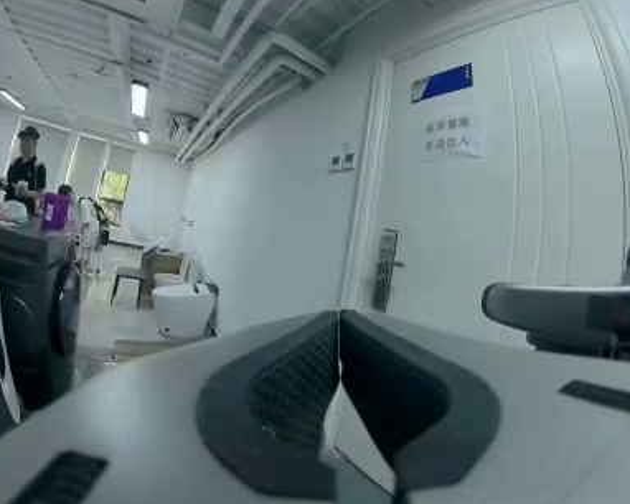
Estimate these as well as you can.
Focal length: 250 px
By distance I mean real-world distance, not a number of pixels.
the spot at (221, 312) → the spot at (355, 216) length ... 1.89 m
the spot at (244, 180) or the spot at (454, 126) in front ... the spot at (454, 126)
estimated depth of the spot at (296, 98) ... 1.76 m
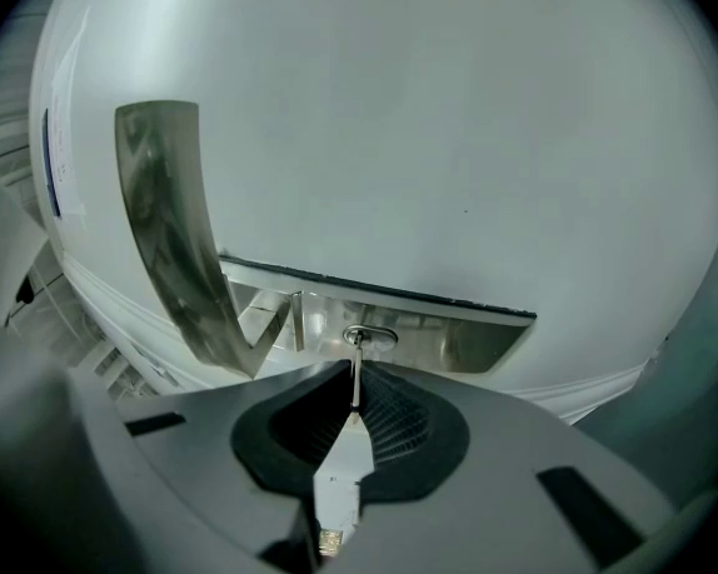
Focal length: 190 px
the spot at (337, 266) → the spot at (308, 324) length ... 0.05 m
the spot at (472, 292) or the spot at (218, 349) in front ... the spot at (218, 349)
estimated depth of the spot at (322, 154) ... 0.08 m
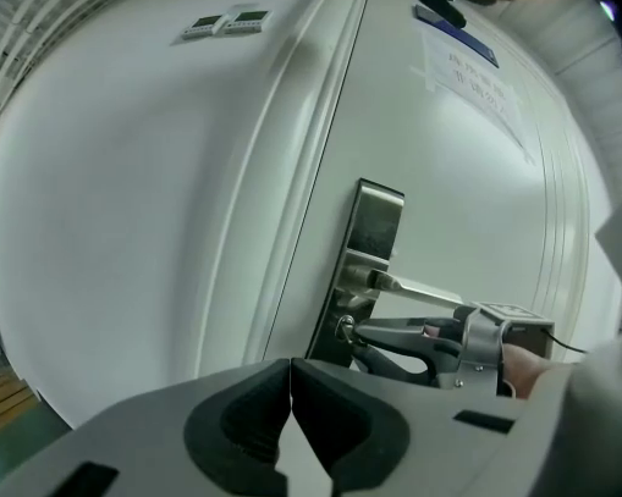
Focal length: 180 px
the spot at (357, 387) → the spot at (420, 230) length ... 0.26 m
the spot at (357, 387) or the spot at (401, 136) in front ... the spot at (357, 387)
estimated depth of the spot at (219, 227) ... 0.21 m
